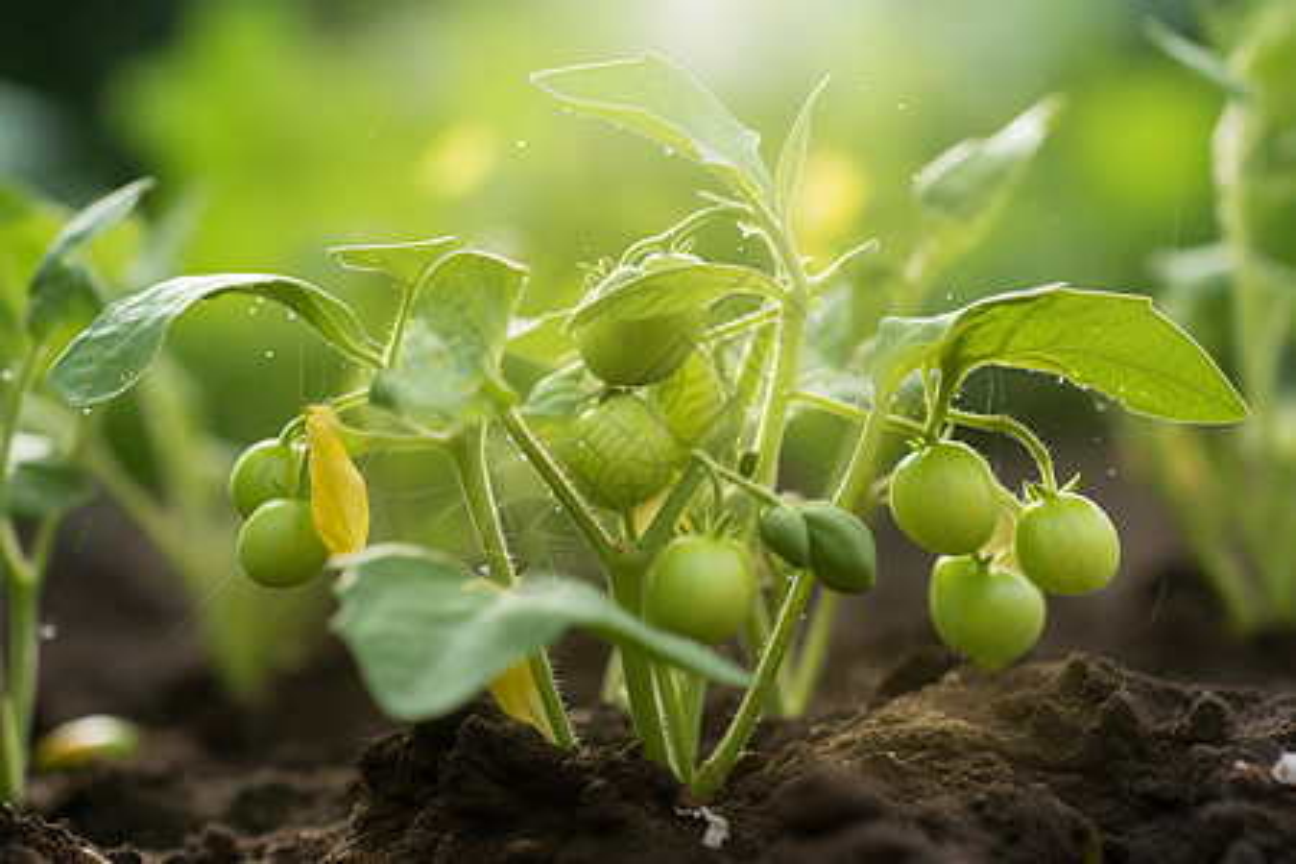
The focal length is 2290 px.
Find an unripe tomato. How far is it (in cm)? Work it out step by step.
Location: (637, 341)
Edge pixels: (580, 349), (701, 332)
Size in the image = √((701 − 580)² + (349 − 332)²) = 122 px
True size ≈ 2.9 cm
Depth = focal length × true size / size in the image = 2290 × 2.9 / 122 = 54.4 cm
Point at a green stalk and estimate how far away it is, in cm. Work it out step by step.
Location: (614, 565)
Edge pixels: (499, 384), (669, 761)
Size in the image = √((669 − 499)² + (761 − 384)²) = 414 px
True size ≈ 10.4 cm
Depth = focal length × true size / size in the image = 2290 × 10.4 / 414 = 57.5 cm
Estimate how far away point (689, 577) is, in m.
0.536
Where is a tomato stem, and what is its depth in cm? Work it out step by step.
Location: (505, 565)
Edge pixels: (459, 436), (565, 747)
Size in the image = √((565 − 459)² + (747 − 436)²) = 329 px
True size ≈ 8.3 cm
Depth = focal length × true size / size in the image = 2290 × 8.3 / 329 = 57.8 cm
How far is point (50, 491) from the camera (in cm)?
74.1
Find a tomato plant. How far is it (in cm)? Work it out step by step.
Location: (675, 436)
Edge pixels: (70, 401), (1219, 375)
Size in the image = √((1219 − 70)² + (401 − 375)²) = 1149 px
True size ≈ 28.5 cm
Depth = focal length × true size / size in the image = 2290 × 28.5 / 1149 = 56.8 cm
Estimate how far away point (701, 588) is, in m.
0.535
